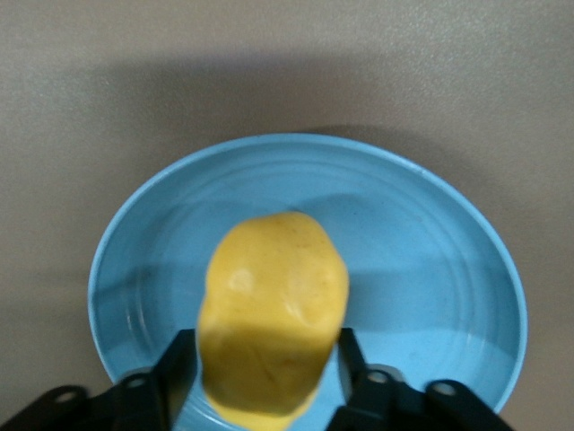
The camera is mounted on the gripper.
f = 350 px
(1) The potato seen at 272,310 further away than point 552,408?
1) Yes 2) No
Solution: 2
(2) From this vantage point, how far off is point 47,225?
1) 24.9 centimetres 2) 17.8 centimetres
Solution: 2
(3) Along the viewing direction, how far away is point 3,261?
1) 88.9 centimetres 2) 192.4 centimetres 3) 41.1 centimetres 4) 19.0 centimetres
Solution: 4
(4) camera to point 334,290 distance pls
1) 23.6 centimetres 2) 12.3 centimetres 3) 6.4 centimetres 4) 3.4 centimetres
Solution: 2
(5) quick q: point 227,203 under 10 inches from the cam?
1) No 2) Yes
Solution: 2
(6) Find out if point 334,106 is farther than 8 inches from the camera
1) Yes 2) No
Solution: 2
